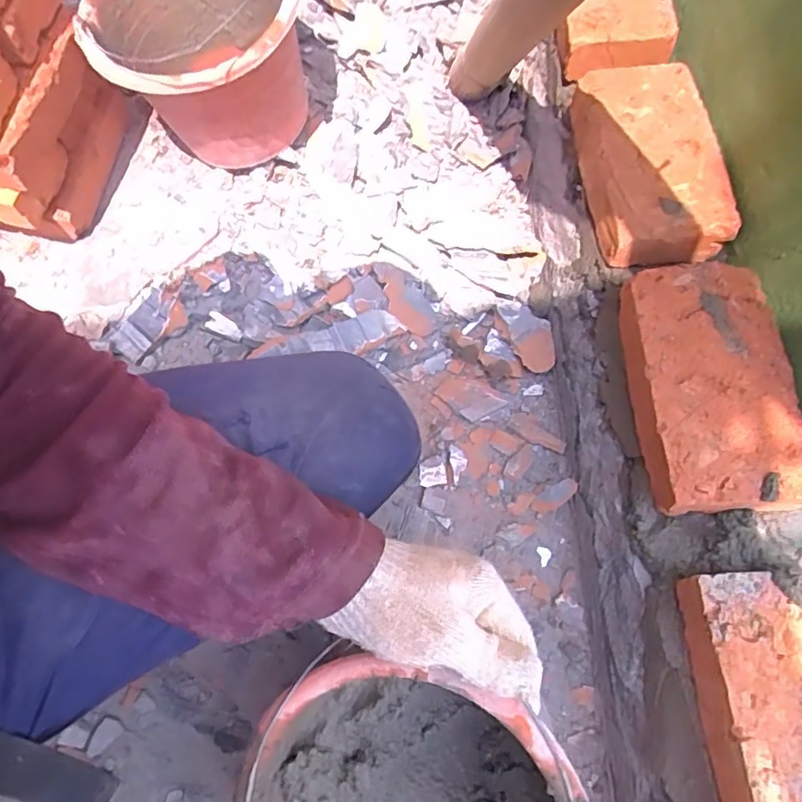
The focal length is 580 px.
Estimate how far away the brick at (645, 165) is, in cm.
53.8
